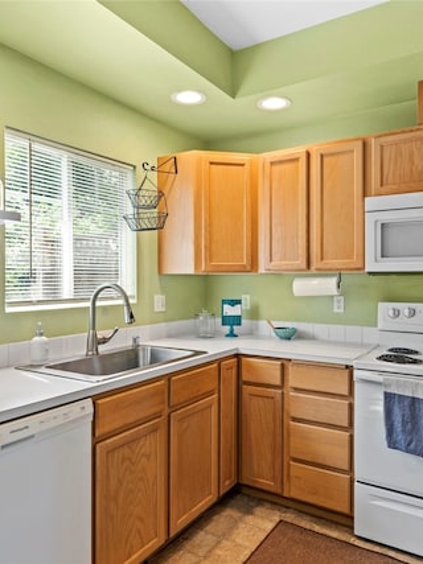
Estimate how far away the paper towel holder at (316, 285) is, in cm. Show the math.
Opposite edges: (291, 287), (340, 285)
True span ~ 32.6 cm
Span in the image = sqrt((340 - 291)**2 + (287 - 285)**2) = 49 px
Focal length ~ 420 px
Distance from the camera = focal length * true span / span in the image = 420 * 32.6 / 49 = 279.4 cm
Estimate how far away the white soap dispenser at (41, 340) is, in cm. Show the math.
Opposite edges: (40, 322), (39, 364)
True span ~ 20.0 cm
Span in the image = sqrt((40 - 39)**2 + (364 - 322)**2) = 42 px
Distance from the camera = focal length * true span / span in the image = 420 * 20.0 / 42 = 200.0 cm
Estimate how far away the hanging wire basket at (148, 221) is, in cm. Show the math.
Opposite edges: (123, 218), (168, 215)
True span ~ 30.0 cm
Span in the image = sqrt((168 - 123)**2 + (218 - 215)**2) = 45 px
Distance from the camera = focal length * true span / span in the image = 420 * 30.0 / 45 = 280.0 cm
